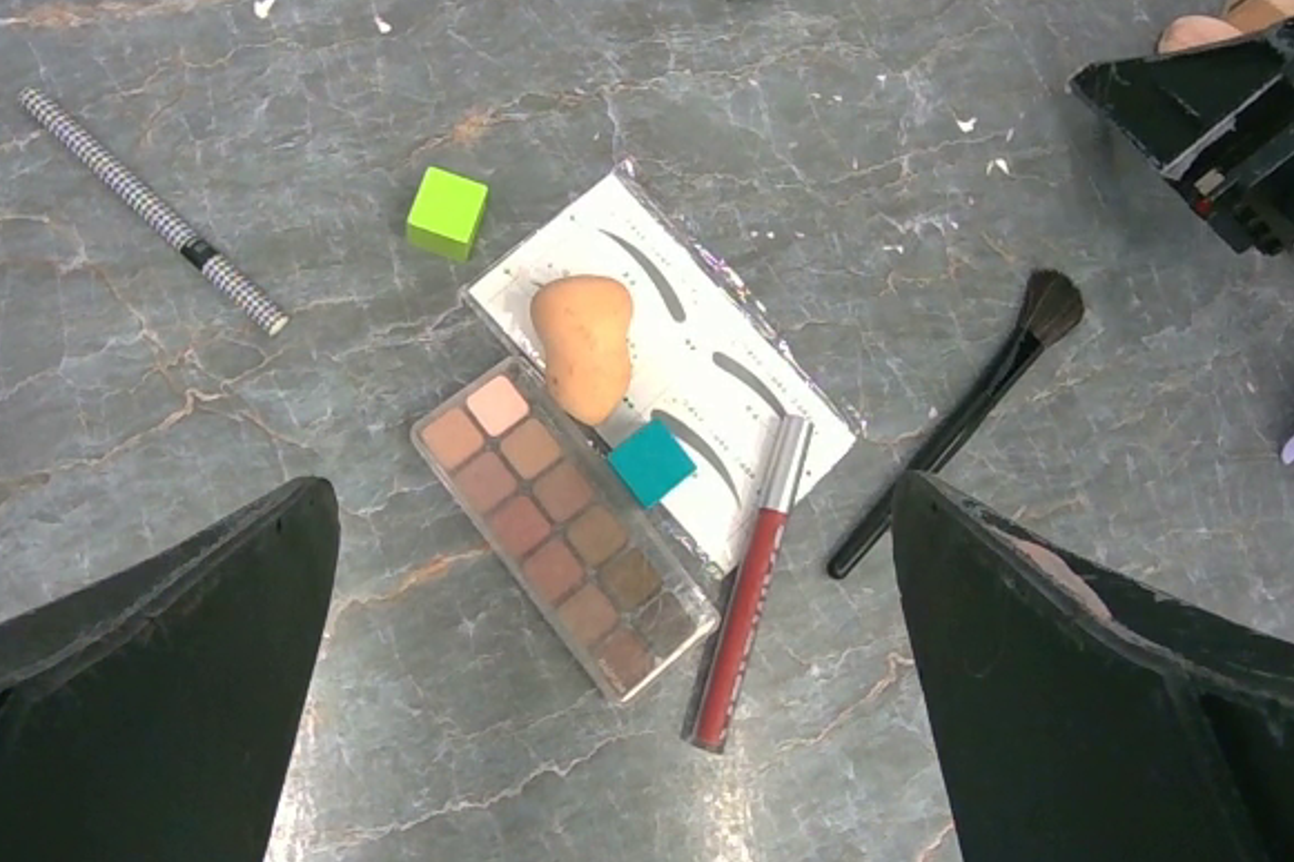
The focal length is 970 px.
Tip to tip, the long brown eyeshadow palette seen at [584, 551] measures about 5.1 inches.
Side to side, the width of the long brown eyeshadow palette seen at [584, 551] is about 2.1 inches.
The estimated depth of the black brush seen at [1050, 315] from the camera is 16.8 inches.
